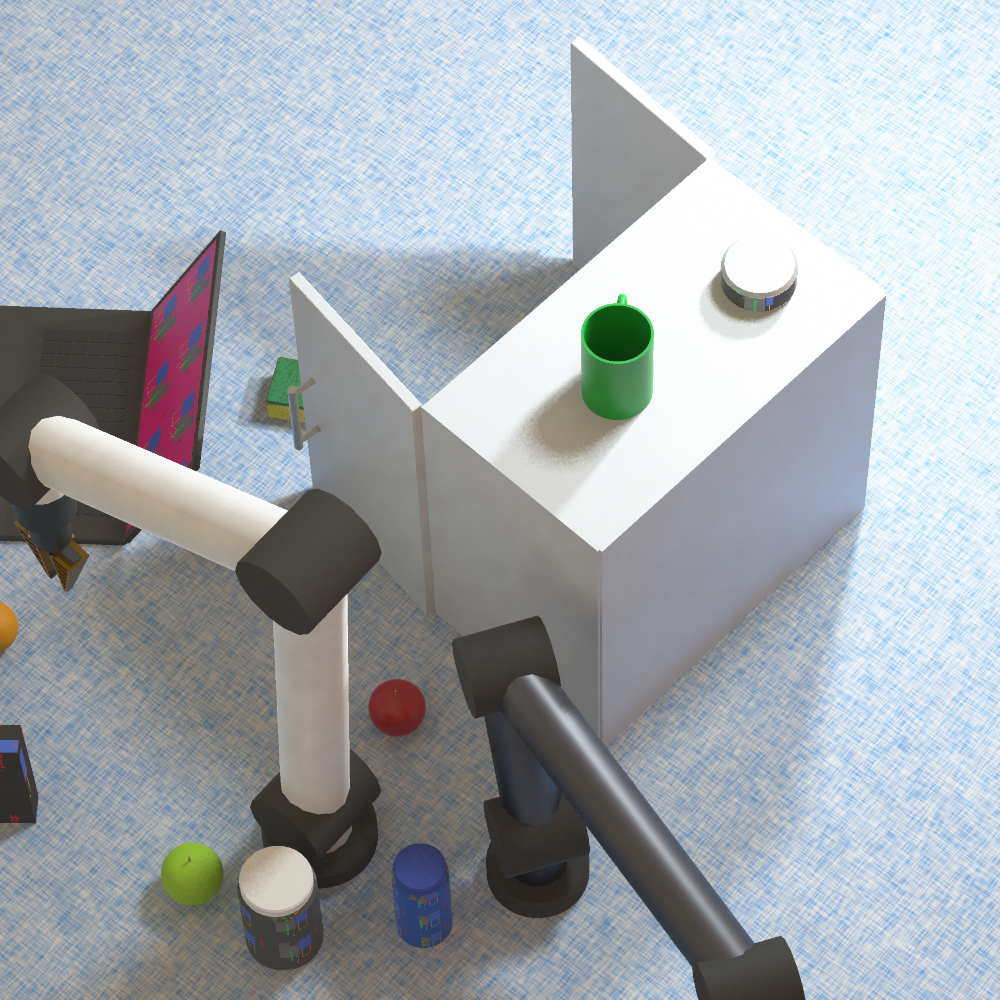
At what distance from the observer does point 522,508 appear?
176.64 inches

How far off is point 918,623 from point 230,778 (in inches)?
32.52

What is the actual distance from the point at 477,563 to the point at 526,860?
1.144ft

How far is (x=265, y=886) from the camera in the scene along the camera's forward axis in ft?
14.913

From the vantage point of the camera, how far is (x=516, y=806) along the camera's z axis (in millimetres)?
4562

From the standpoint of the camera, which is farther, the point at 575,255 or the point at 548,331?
the point at 575,255

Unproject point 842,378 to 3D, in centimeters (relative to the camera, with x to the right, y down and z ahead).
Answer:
(38.2, -13.6, 463.3)

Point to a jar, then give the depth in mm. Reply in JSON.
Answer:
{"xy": [280, 908], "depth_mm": 4531}

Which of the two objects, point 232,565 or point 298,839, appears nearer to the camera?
point 232,565

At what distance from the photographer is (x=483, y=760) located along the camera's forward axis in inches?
188.58

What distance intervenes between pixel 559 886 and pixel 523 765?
0.668ft

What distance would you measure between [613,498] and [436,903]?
50.3 cm

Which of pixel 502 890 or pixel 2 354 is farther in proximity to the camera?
pixel 2 354

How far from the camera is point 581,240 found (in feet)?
16.676

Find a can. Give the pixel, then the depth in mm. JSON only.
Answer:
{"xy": [759, 273], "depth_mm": 4550}

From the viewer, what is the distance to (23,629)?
489.4 centimetres

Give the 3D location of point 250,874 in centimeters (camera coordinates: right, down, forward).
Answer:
(-27.4, 41.1, 455.4)

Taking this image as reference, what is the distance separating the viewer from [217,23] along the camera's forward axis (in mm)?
5358

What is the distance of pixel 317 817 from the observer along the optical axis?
4603mm
